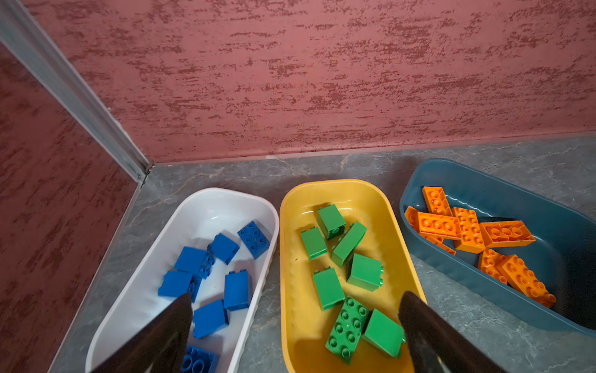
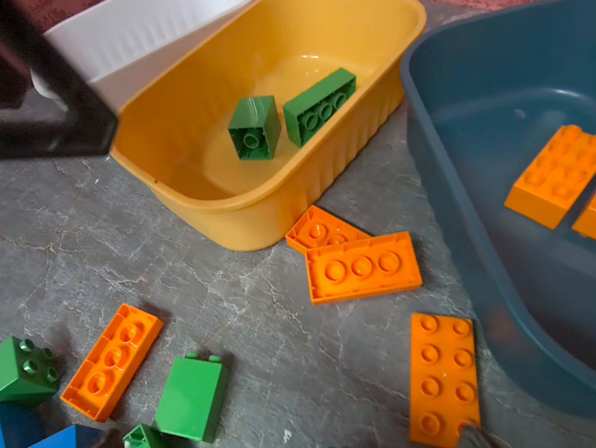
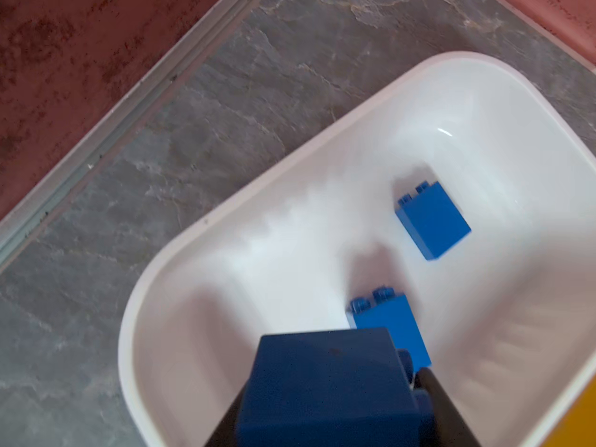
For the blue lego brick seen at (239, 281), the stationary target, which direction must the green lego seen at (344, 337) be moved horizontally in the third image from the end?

left

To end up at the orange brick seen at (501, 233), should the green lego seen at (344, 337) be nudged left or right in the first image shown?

right

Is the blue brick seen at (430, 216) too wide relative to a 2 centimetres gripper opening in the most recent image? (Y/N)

Y.

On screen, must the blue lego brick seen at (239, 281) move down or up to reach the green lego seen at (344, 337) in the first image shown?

down

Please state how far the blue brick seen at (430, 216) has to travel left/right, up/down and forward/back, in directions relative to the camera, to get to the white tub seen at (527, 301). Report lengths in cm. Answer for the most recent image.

right: 7, then down: 5, then forward: 0

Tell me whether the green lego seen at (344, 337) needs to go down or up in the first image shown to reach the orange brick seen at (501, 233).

up

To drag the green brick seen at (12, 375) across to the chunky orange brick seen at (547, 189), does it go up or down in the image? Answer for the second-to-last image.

up

